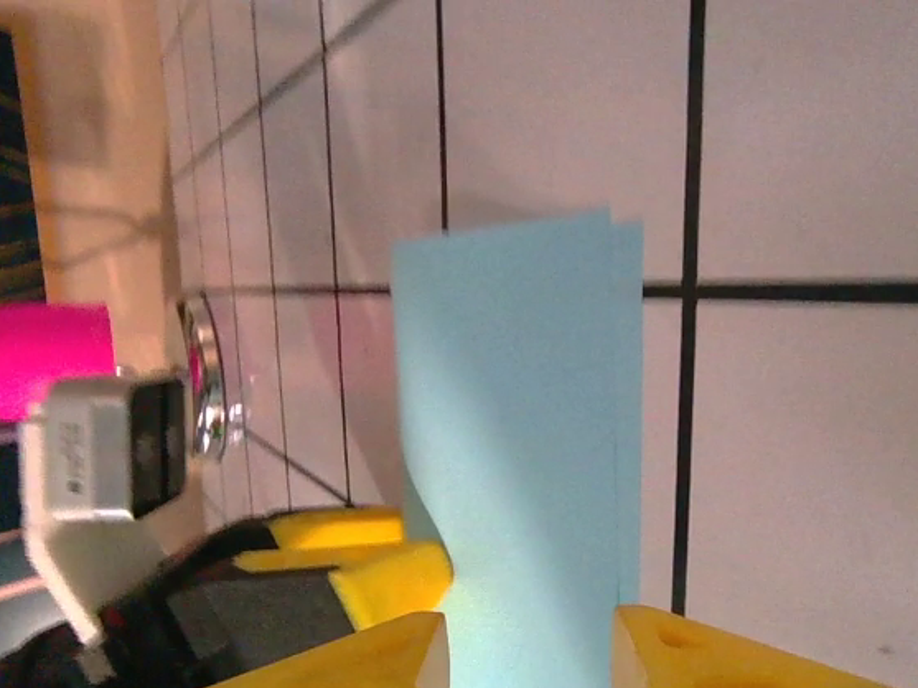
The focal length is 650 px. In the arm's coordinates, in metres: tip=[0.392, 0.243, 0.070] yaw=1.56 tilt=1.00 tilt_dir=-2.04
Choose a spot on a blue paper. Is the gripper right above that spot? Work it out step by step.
Blue paper: at (518, 317)
Going straight down, the gripper lands at: (767, 561)
Offset right in the picture ≈ -0.077 m
Offset up in the picture ≈ 0.051 m
Picture right, in the arm's axes = (cos(yaw), sin(yaw)) = (cos(1.56), sin(1.56)) = (0.011, 1.000)
Picture up, in the arm's axes = (-sin(yaw), cos(yaw)) = (-1.000, 0.011)
Move = offset right × picture right + offset up × picture up = -0.077 × (0.011, 1.000) + 0.051 × (-1.000, 0.011) = (-0.052, -0.076) m
New position = tip + move = (0.392, 0.243) + (-0.052, -0.076) = (0.340, 0.167) m
Length of the move = √((-0.052)² + (-0.076)²) = 0.092 m
Lined up (within 0.02 m)? 0.092 ≥ 0.02, so no
